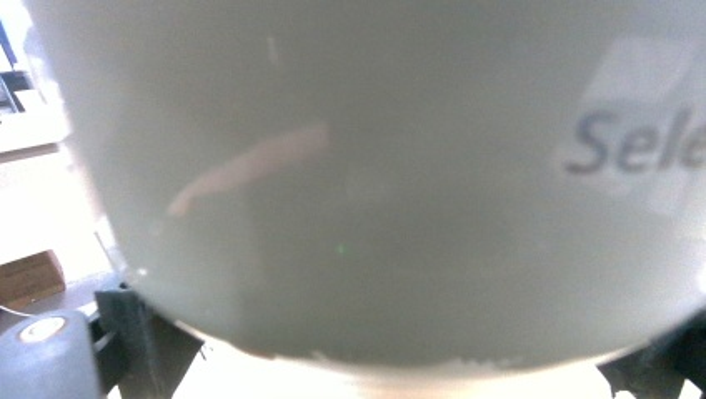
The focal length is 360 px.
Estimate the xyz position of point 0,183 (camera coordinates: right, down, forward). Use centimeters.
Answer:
(-112.2, -5.1, 114.5)

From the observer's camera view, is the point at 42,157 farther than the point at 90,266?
No

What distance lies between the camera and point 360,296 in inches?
2.28

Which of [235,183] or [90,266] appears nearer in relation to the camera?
[235,183]

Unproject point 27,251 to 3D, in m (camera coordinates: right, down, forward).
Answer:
(-1.129, 0.181, 1.244)

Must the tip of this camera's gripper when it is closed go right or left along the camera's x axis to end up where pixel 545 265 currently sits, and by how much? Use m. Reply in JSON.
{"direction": "right", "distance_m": 0.020}

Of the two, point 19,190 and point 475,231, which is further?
point 19,190

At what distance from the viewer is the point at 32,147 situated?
1155mm

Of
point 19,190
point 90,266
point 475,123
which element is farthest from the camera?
point 90,266

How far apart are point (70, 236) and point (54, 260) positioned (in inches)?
18.01

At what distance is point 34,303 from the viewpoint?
1.559 meters

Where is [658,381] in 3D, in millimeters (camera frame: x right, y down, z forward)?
(68, 41, 80)

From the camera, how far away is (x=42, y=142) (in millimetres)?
1149

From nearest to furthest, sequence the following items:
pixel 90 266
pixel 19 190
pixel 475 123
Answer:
pixel 475 123 < pixel 19 190 < pixel 90 266

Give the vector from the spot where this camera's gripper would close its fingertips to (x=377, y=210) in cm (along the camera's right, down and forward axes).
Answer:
(-0.6, -0.6, -6.1)

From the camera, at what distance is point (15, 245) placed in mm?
1220

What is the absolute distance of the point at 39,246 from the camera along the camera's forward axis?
1259mm

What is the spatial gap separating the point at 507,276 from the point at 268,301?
0.127ft

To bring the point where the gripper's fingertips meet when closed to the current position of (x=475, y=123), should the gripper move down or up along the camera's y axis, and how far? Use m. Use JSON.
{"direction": "up", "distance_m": 0.017}

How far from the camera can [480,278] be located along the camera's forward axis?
0.055 m

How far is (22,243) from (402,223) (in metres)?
1.642

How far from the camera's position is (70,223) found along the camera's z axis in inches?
50.70

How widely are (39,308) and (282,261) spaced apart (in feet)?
6.650

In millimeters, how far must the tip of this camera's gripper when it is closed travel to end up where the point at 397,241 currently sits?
60

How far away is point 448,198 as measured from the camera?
0.051 metres
